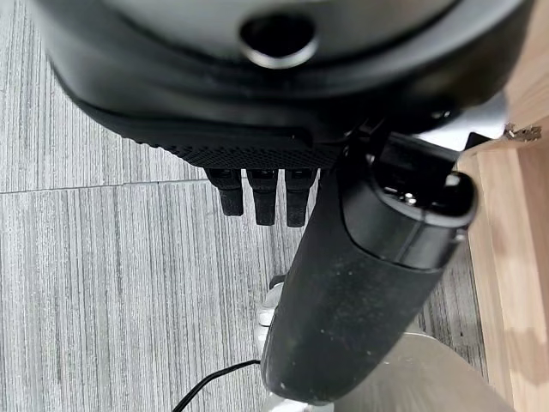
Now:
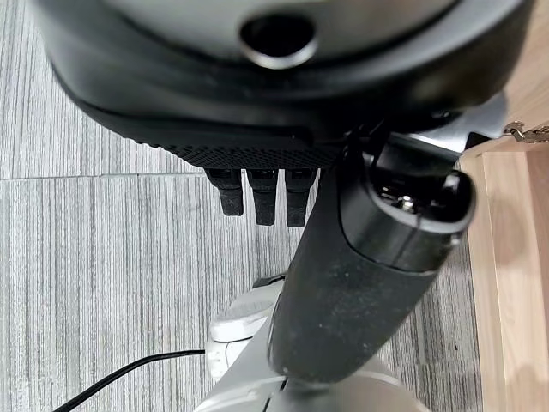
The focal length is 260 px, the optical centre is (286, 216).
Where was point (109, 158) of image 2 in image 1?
[130, 168]
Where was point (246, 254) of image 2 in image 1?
[263, 254]
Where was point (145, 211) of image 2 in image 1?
[166, 217]
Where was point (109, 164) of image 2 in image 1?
[130, 173]
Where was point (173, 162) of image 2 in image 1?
[190, 170]
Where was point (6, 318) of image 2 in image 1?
[36, 323]
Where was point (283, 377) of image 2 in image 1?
hidden
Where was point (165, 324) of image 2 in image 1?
[190, 322]
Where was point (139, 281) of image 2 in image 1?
[163, 283]
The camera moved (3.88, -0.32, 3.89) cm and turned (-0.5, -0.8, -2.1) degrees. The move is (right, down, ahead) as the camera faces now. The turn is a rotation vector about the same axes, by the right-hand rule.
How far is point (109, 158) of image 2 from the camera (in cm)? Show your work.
Same point in image 1: (130, 168)
Lens distortion: small
Without the rotation = (130, 168) rotated by (0.5, 0.8, 2.1) degrees = (137, 160)
Parallax in x = 137 - 109 = 28 px
Pixels from centre = 137 - 286 = -149 px
Depth = (focal length × move right - pixels from centre × move ahead) / parallax = (260 × 3.88 - (-149) × 3.89) / 28 = (1008.8 - (-579.61)) / 28 = 1588.41 / 28 = 56.7 cm
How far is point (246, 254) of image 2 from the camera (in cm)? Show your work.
Same point in image 1: (263, 254)
Lens distortion: small
Without the rotation = (263, 254) rotated by (0.5, 0.8, 2.1) degrees = (265, 251)
Parallax in x = 265 - 246 = 19 px
Pixels from centre = 265 - 286 = -21 px
Depth = (focal length × move right - pixels from centre × move ahead) / parallax = (260 × 3.88 - (-21) × 3.89) / 19 = (1008.8 - (-81.69)) / 19 = 1090.49 / 19 = 57.4 cm
